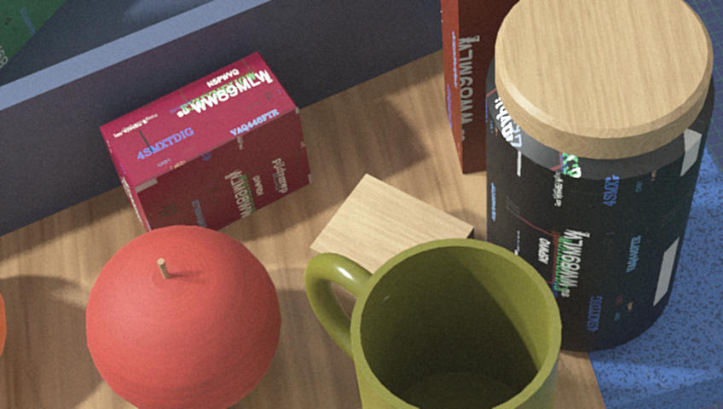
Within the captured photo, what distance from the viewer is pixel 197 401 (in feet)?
1.588

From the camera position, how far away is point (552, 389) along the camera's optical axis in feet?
1.423

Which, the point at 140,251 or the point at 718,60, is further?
the point at 718,60

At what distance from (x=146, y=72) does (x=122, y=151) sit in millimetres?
35

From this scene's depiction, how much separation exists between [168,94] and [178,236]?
0.251ft

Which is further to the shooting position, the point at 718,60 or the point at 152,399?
the point at 718,60

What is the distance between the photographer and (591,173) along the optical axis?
16.57 inches

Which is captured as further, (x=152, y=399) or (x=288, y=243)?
(x=288, y=243)

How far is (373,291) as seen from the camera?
43.8 centimetres

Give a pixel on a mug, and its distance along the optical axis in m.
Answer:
[443, 326], 0.489 m

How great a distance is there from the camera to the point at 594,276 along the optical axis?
47.0 centimetres

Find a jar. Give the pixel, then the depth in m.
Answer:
[598,154], 0.415 m

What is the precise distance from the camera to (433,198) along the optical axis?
0.570 meters

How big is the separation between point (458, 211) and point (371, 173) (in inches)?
1.68

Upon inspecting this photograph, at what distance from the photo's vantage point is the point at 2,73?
0.625 m

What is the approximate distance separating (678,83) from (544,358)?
10.5cm

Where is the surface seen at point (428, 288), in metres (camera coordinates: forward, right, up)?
(0.464, 0.023, -0.029)

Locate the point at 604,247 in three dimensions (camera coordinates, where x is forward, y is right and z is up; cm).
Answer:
(45.4, 8.2, -1.5)

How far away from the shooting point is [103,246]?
57.0 cm
